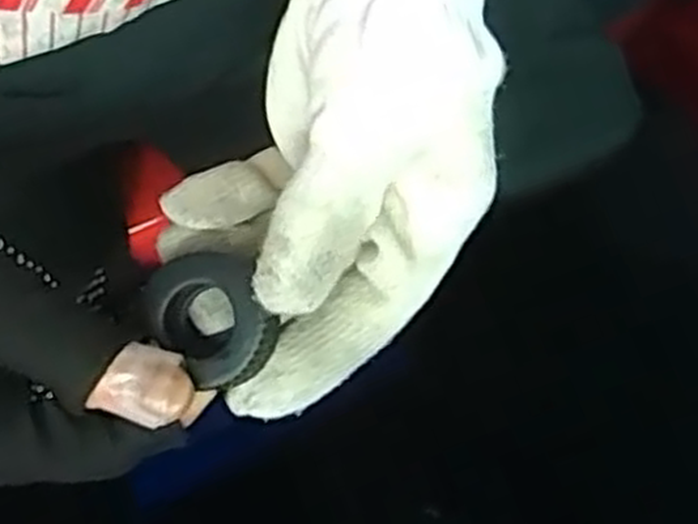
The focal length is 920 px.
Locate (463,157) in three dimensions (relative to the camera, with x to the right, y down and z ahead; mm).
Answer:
(32, -29, 256)

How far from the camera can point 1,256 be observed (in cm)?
24.3

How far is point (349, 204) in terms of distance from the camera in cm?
24.6

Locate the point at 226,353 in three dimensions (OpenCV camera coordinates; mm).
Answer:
(-33, 25, 253)

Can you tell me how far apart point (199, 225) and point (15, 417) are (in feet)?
0.237

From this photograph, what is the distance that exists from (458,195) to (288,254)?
2.08 inches

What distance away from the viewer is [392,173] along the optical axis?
0.246 meters

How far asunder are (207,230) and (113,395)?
2.22 inches

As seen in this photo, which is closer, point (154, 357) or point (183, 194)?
point (154, 357)

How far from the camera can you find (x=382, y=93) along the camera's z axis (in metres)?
0.242

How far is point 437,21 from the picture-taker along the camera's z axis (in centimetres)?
24.4

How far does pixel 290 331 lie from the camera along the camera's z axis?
0.264 metres

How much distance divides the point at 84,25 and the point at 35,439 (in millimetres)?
140

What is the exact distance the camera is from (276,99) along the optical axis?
284 millimetres

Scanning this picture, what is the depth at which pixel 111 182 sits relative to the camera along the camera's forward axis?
1.493 feet

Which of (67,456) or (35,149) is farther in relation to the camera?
(35,149)

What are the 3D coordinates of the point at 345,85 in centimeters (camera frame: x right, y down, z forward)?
(-0.1, -4.6, 24.0)

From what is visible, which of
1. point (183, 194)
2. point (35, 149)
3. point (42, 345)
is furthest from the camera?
point (35, 149)

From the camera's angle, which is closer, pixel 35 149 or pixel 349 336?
pixel 349 336

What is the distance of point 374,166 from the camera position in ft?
0.800

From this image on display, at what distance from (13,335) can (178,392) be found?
4.3 centimetres

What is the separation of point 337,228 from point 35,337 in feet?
0.268

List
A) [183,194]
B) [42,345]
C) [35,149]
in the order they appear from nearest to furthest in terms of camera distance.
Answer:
[42,345] → [183,194] → [35,149]
